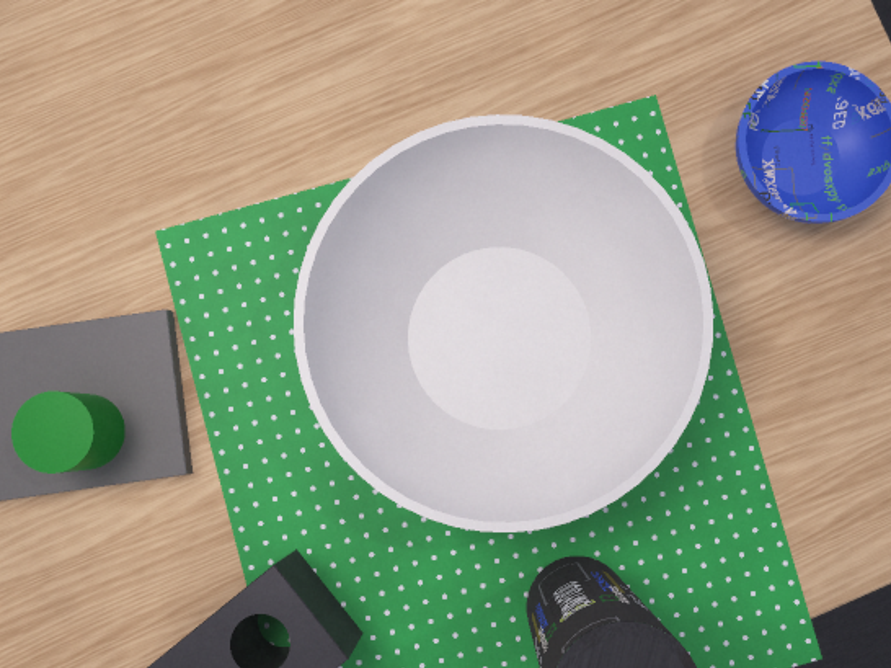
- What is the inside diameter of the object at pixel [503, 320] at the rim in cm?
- 17.9 centimeters.
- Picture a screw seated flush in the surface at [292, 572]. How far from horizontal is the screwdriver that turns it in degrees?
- 0 deg.
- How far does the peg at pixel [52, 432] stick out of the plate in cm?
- 3.1 centimeters.
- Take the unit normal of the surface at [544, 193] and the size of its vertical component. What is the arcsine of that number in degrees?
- 36 deg.
